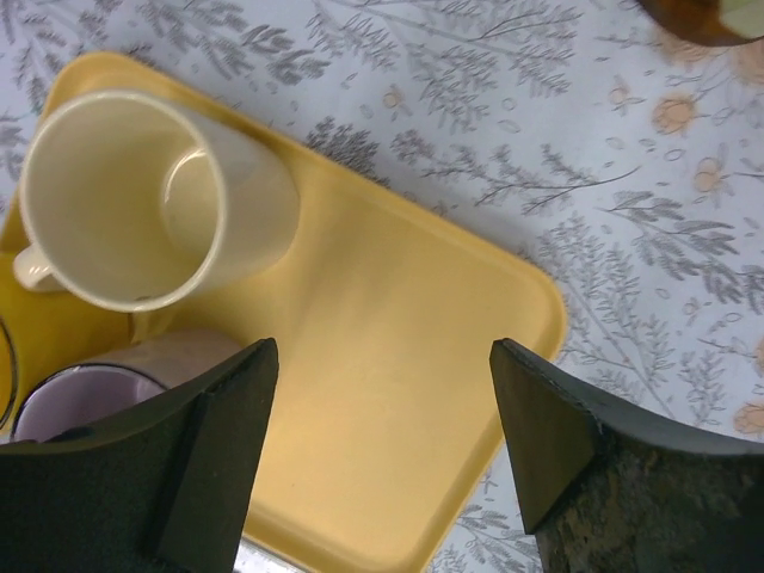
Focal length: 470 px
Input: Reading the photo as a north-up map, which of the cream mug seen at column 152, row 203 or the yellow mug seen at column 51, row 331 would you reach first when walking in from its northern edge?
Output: the cream mug
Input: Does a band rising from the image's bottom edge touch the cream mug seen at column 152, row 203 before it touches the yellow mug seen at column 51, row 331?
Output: no
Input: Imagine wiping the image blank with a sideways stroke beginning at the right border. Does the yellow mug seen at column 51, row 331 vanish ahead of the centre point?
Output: no
